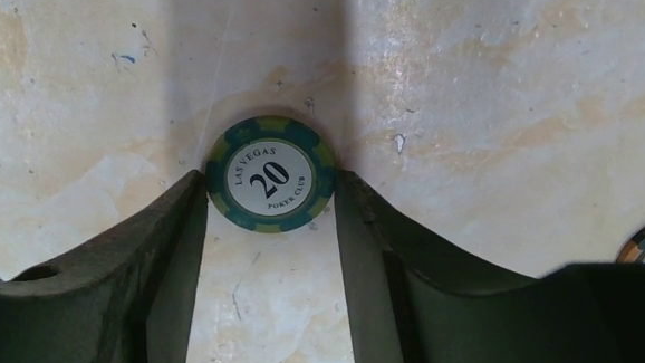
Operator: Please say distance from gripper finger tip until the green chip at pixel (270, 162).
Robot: 0.3 inches
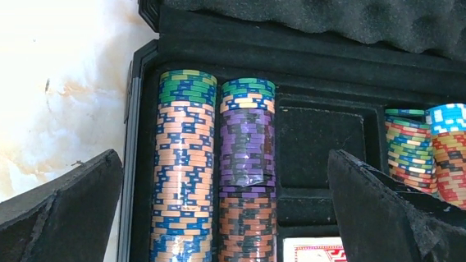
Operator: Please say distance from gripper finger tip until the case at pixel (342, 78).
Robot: 6.2 inches
